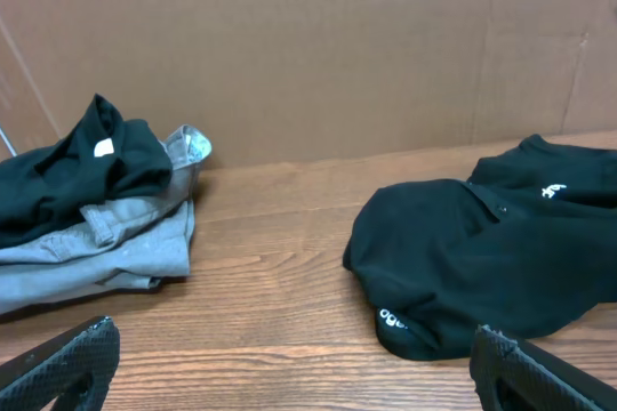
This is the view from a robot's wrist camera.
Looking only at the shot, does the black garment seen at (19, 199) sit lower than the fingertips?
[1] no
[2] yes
[1]
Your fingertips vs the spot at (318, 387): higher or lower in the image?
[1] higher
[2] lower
[1]
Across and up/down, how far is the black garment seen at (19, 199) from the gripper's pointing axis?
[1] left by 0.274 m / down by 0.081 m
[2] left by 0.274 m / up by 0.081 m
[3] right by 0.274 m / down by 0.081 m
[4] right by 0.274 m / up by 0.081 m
[1]
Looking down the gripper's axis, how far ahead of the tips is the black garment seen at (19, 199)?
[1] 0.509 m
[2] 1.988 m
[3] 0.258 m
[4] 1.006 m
[3]
